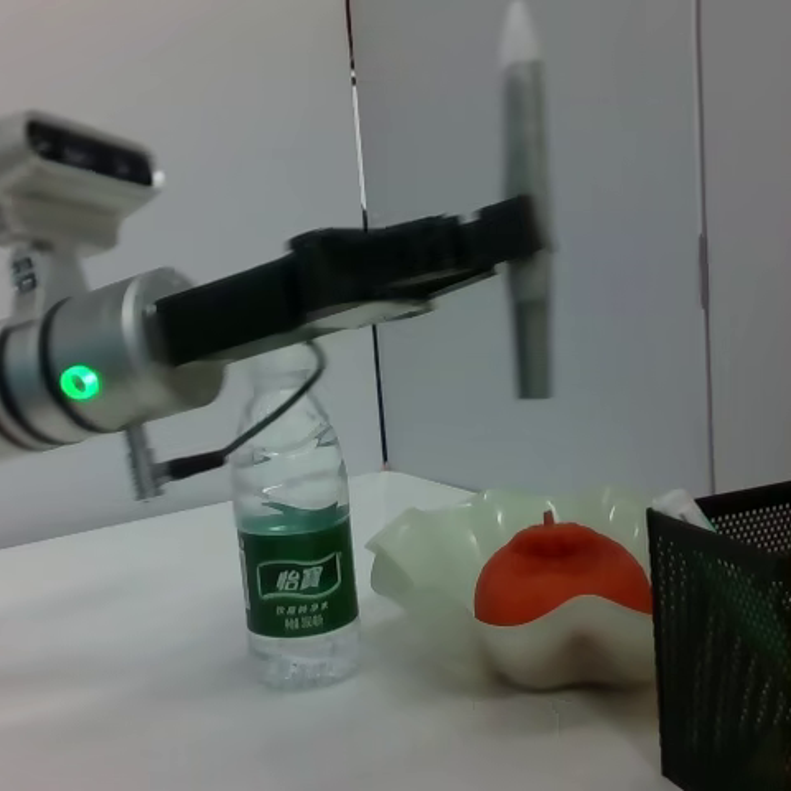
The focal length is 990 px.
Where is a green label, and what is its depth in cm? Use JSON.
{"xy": [299, 575], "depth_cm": 49.9}
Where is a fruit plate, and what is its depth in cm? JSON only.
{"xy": [430, 556], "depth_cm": 58.9}
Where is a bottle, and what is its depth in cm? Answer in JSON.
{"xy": [287, 473], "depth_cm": 49.9}
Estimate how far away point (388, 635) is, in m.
0.580
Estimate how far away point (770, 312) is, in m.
0.612
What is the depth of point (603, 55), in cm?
69.8
